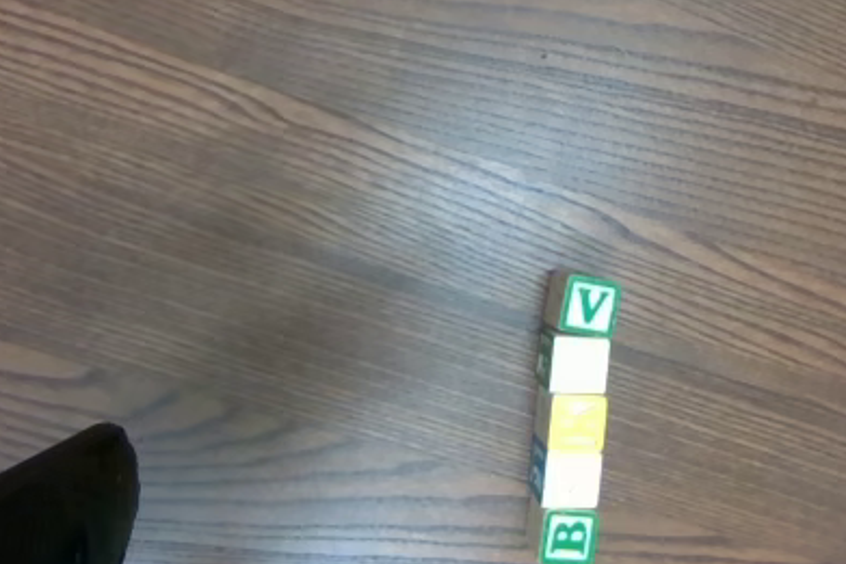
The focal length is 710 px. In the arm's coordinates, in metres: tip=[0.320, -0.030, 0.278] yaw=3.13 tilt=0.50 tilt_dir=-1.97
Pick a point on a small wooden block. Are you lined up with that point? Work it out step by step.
Small wooden block: pixel (574, 357)
Where the gripper would land: (381, 284)
Offset right in the image ≈ 0.098 m
Offset up in the image ≈ -0.036 m
Image right, in the arm's axes = (cos(yaw), sin(yaw)) = (cos(3.13), sin(3.13)) = (-1.000, 0.012)
Image up, in the arm's axes = (-sin(yaw), cos(yaw)) = (-0.012, -1.000)
Move = offset right × image right + offset up × image up = 0.098 × (-1.000, 0.012) + (-0.036) × (-0.012, -1.000) = (-0.098, 0.037) m
Target = tip + move = (0.320, -0.030) + (-0.098, 0.037) = (0.222, 0.007) m
Length of the move = √((-0.098)² + 0.037²) = 0.105 m
Lined up (within 0.02 m)? 0.105 ≥ 0.02, so no
